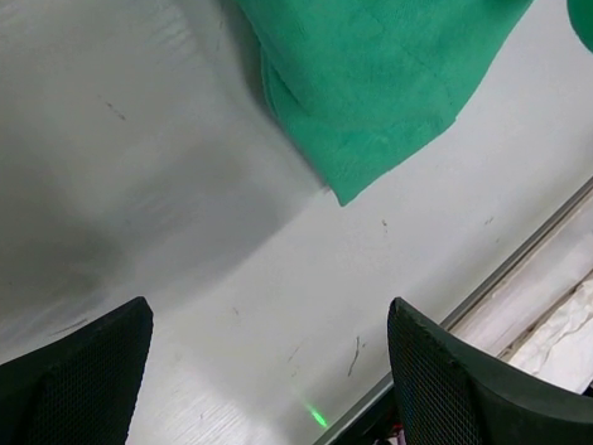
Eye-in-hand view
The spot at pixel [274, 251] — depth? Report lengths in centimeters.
About 19.5cm.

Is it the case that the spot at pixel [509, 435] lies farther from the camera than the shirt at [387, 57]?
No.

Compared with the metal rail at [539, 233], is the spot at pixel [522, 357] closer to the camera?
No.

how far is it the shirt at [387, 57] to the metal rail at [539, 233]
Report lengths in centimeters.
About 32.6cm.

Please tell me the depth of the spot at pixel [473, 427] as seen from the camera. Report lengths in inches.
About 3.1in.

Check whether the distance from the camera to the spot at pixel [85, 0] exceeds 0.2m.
No.

